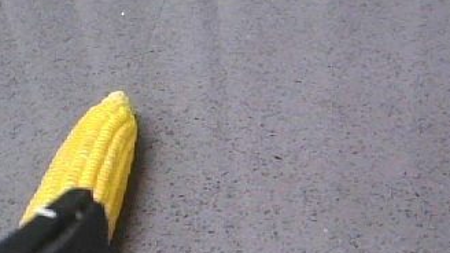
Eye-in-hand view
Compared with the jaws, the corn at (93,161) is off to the left.
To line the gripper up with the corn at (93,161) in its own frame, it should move 0.130 metres left and 0.136 metres down.
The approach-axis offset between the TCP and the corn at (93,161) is 0.257 metres.
